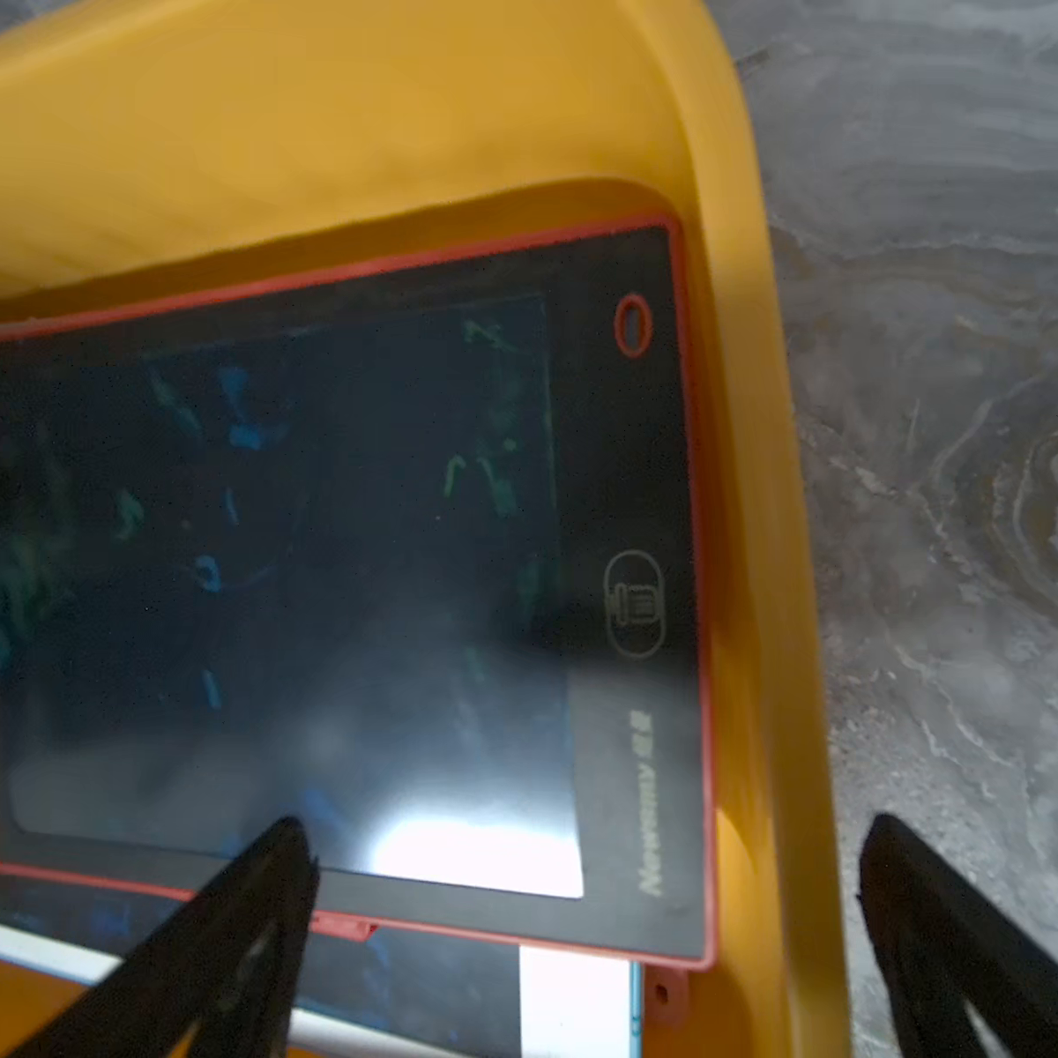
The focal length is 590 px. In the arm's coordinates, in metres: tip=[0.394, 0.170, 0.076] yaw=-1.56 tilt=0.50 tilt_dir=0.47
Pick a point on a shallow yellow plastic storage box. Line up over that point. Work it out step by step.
Shallow yellow plastic storage box: at (149, 148)
Spot straight below the gripper: (618, 809)
Gap right in the image ≈ -0.099 m
Gap up in the image ≈ 0.120 m
Image right, in the arm's axes = (cos(yaw), sin(yaw)) = (cos(-1.56), sin(-1.56)) = (0.011, -1.000)
Image up, in the arm's axes = (-sin(yaw), cos(yaw)) = (1.000, 0.011)
Move = gap right × image right + gap up × image up = -0.099 × (0.011, -1.000) + 0.120 × (1.000, 0.011) = (0.119, 0.100) m
Goal = tip + move = (0.394, 0.170) + (0.119, 0.100) = (0.513, 0.270) m
Length of the move = √(0.119² + 0.100²) = 0.155 m
Lined up before the move (within 0.02 m)? 0.155 ≥ 0.02, so no
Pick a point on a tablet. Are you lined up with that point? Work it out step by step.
Tablet: at (301, 519)
Spot straight below the gripper: (618, 809)
Gap right in the image ≈ -0.073 m
Gap up in the image ≈ 0.049 m
Image right, in the arm's axes = (cos(yaw), sin(yaw)) = (cos(-1.56), sin(-1.56)) = (0.011, -1.000)
Image up, in the arm's axes = (-sin(yaw), cos(yaw)) = (1.000, 0.011)
Move = gap right × image right + gap up × image up = -0.073 × (0.011, -1.000) + 0.049 × (1.000, 0.011) = (0.048, 0.074) m
Goal = tip + move = (0.394, 0.170) + (0.048, 0.074) = (0.442, 0.244) m
Length of the move = √(0.048² + 0.074²) = 0.088 m
Lined up (within 0.02 m)? 0.088 ≥ 0.02, so no
